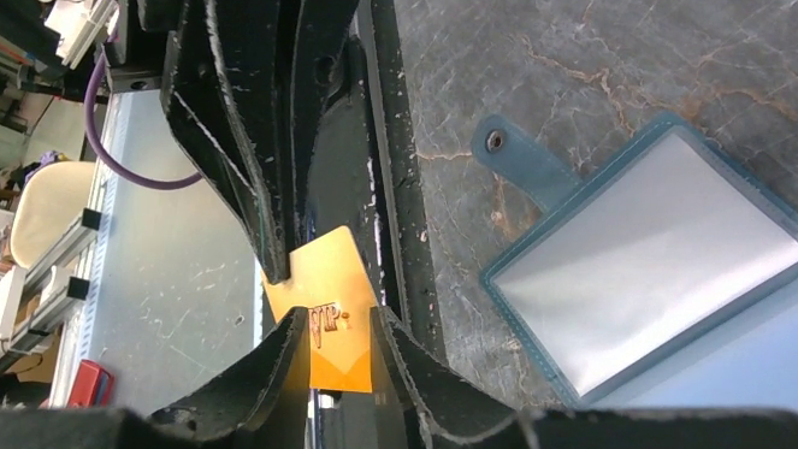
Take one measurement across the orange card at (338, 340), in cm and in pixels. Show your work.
Real size ≈ 5.3 cm
Opposite edges: (303, 247), (357, 391)
Size in the image = √((357 − 303)² + (391 − 247)²) = 154 px
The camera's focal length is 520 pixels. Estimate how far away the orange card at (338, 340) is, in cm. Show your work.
Distance = focal length × real size ÷ size in the image = 520 × 5.3 ÷ 154 = 17.9 cm
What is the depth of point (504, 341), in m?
0.24
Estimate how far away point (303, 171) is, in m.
0.18
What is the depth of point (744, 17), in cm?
20.8
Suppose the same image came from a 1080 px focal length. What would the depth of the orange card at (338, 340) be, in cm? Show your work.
Distance = focal length × real size ÷ size in the image = 1080 × 5.3 ÷ 154 = 37.2 cm
